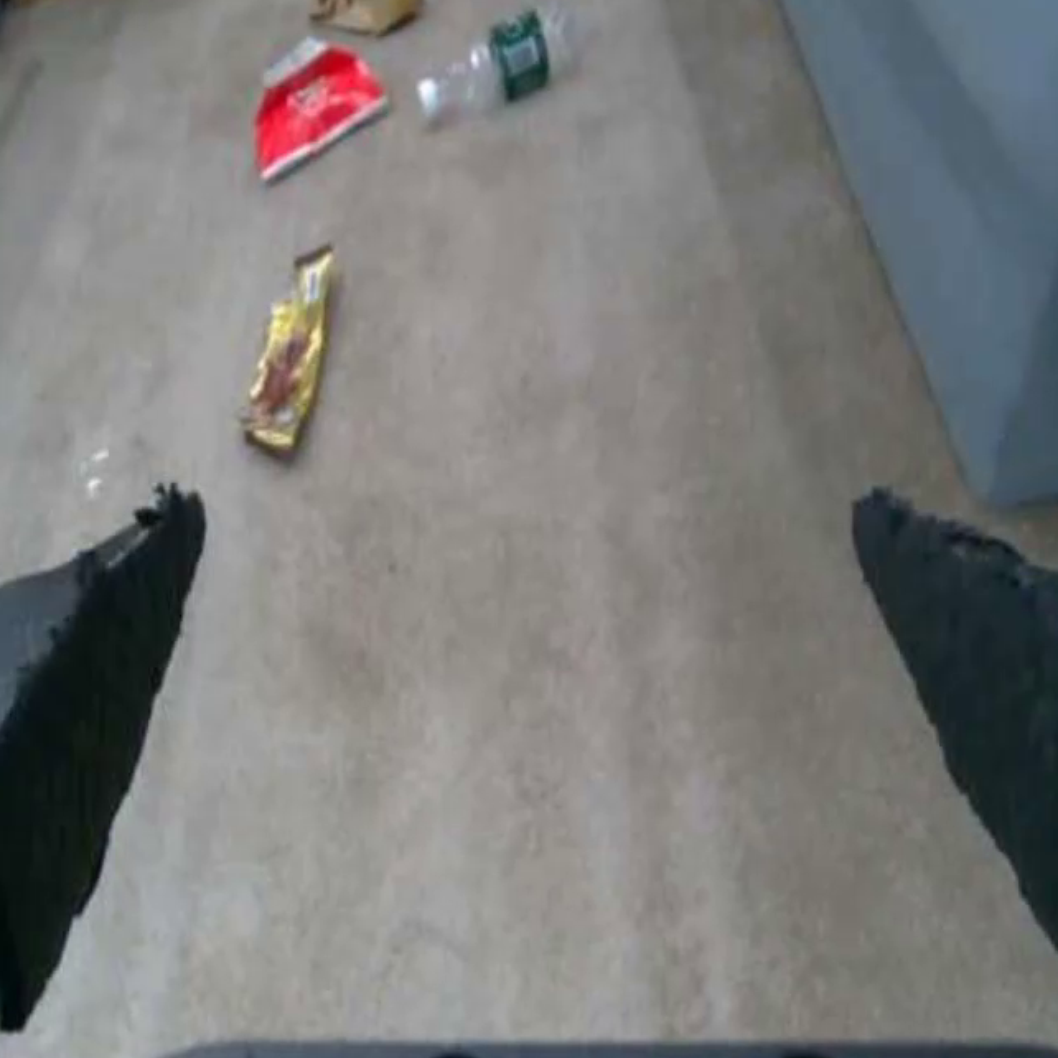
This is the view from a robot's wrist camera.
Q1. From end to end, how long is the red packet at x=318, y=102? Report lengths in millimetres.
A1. 148 millimetres or so.

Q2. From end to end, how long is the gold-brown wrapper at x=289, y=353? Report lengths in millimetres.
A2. 196 millimetres or so.

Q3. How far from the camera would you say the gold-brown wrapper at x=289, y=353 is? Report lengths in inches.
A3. Close to 30.4 inches.

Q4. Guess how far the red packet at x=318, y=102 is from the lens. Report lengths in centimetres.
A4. 95.4 centimetres from the camera.

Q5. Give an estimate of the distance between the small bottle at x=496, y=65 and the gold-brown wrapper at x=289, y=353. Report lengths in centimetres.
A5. ~35.4 centimetres

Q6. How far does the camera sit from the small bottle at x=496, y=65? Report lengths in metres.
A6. Approximately 0.893 metres.

